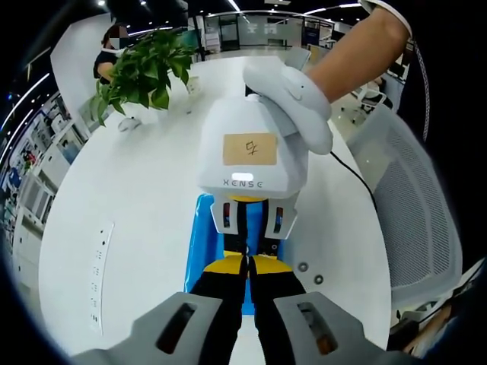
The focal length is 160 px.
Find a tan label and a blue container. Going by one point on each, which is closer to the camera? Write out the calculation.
Tan label: at (249, 148), depth: about 7.6 cm
Blue container: at (207, 241), depth: about 23.9 cm
Compare the depths: 7.6 < 23.9
Closer to the camera: tan label
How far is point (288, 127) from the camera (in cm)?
7.8
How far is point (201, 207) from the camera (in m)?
0.233
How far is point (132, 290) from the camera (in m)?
0.186
